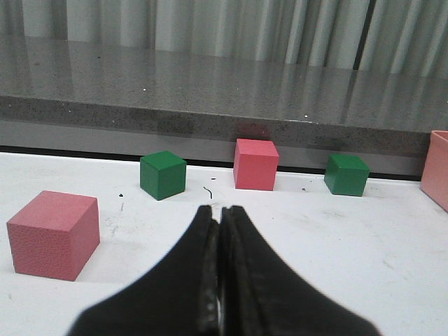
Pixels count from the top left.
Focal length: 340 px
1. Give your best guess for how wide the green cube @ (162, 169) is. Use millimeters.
63 mm
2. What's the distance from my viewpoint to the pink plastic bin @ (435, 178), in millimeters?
549 mm
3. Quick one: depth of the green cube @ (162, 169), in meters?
0.462 m
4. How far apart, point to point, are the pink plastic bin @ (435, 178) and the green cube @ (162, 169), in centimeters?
42.6 cm
